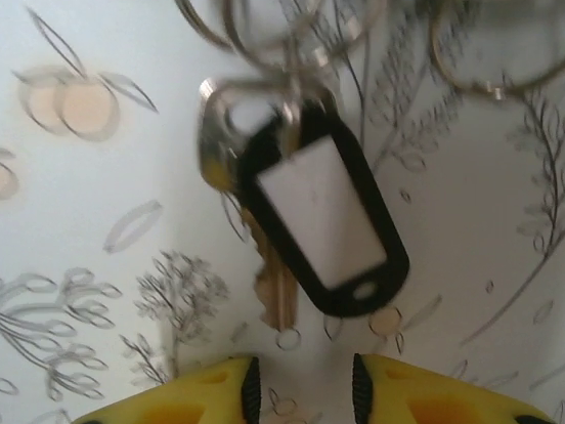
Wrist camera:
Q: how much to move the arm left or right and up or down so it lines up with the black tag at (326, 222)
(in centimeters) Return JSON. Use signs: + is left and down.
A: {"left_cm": -0.3, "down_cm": -3.9}
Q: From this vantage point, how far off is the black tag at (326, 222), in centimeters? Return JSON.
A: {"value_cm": 7.8}
